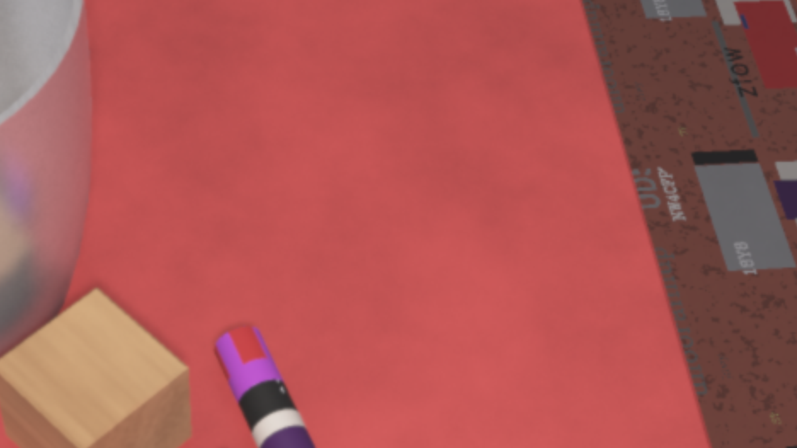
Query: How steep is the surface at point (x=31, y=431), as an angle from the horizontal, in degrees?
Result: 90
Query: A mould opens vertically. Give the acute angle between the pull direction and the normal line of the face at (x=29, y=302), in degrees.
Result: 81
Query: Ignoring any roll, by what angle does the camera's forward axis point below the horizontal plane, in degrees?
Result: 51
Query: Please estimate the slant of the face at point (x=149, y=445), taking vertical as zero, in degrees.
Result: 0
